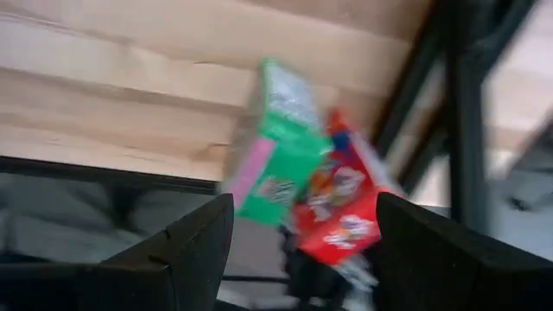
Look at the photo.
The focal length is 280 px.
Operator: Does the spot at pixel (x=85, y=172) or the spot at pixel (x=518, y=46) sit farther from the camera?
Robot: the spot at pixel (x=85, y=172)
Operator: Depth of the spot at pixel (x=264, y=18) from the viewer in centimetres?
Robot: 22.2 cm
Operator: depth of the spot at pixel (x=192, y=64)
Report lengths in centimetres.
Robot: 23.9 cm
